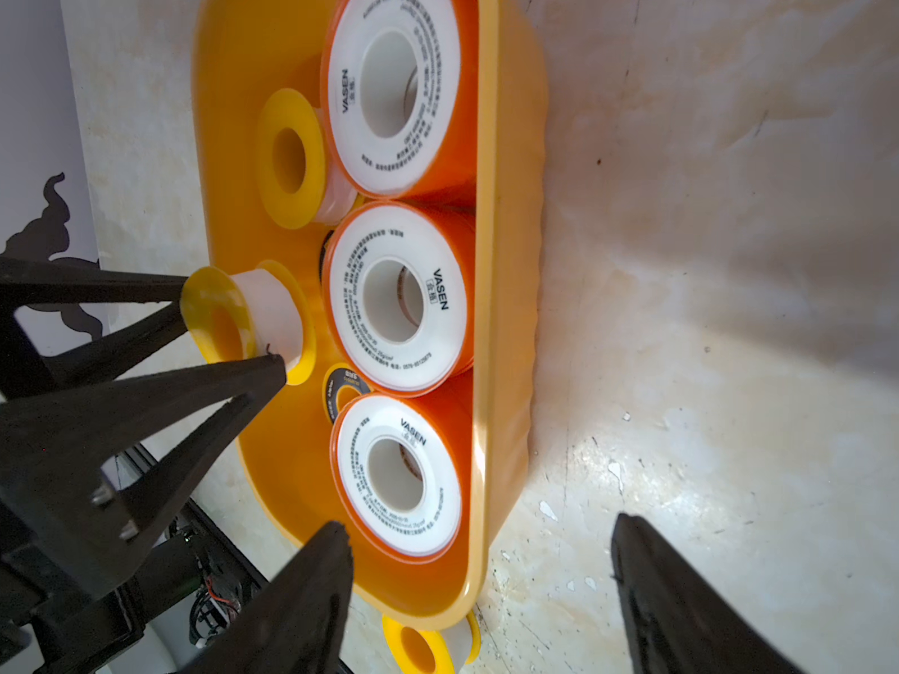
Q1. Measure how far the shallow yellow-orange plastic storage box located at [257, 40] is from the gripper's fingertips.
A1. 219 millimetres

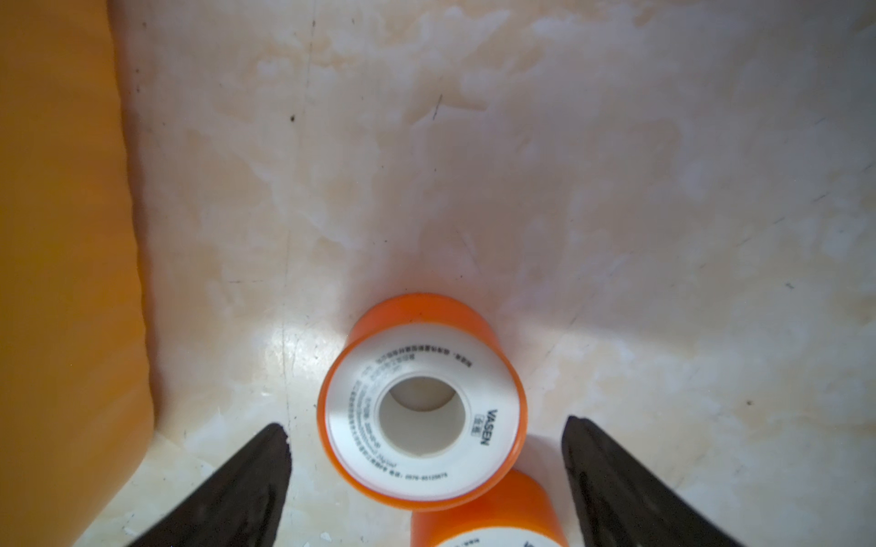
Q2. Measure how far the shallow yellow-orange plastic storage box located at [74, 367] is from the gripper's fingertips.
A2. 109 millimetres

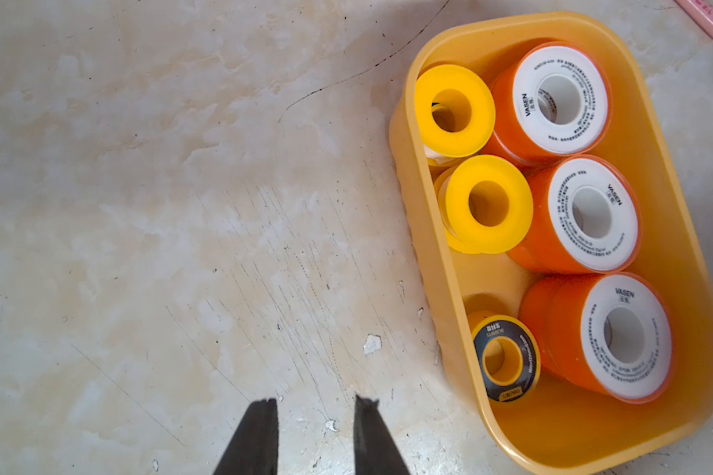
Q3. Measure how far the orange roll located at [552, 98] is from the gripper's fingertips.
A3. 260 millimetres

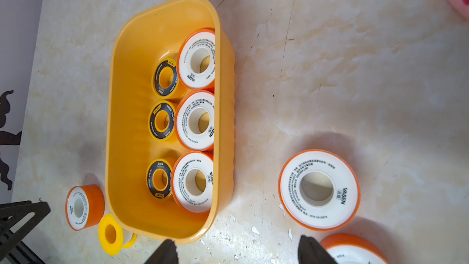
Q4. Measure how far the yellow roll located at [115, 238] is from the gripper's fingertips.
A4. 303 millimetres

